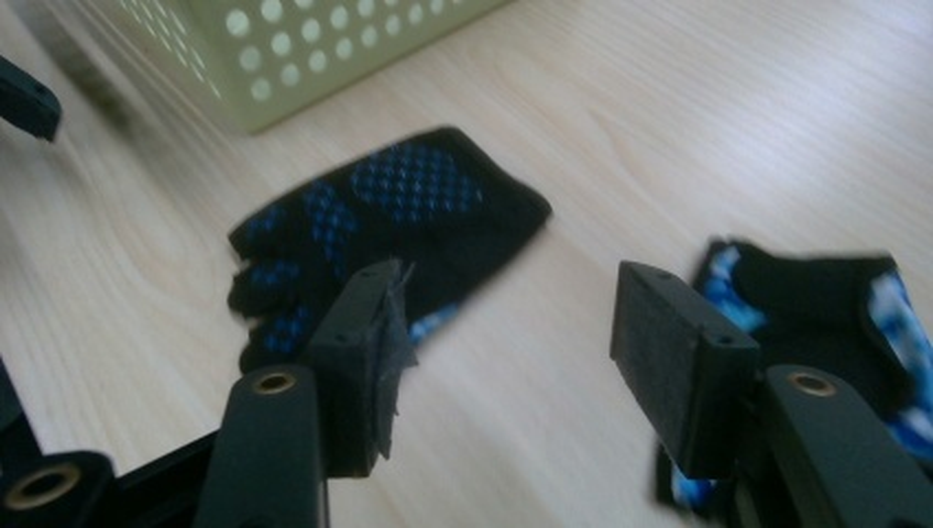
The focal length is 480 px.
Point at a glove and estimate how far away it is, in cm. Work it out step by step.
Location: (423, 205)
Edges: (241, 314), (529, 188)
Apparent size = √((529 − 241)² + (314 − 188)²) = 314 px
Actual size ≈ 12.6 cm
Depth = focal length × actual size ÷ apparent size = 480 × 12.6 ÷ 314 = 19.3 cm
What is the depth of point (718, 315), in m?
0.076
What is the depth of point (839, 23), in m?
0.301
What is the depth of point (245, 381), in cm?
6.9
